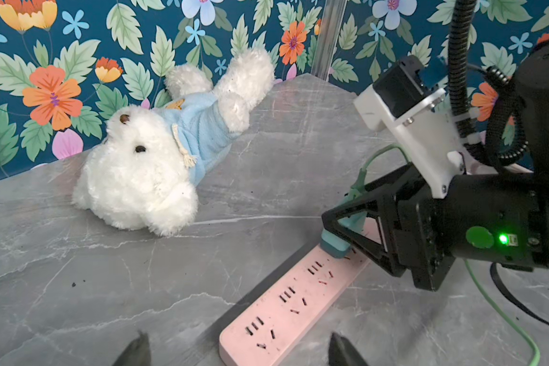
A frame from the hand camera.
Moving straight along its axis, the tool tip reaches the level of the pink power strip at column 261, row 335 after eleven centimetres.
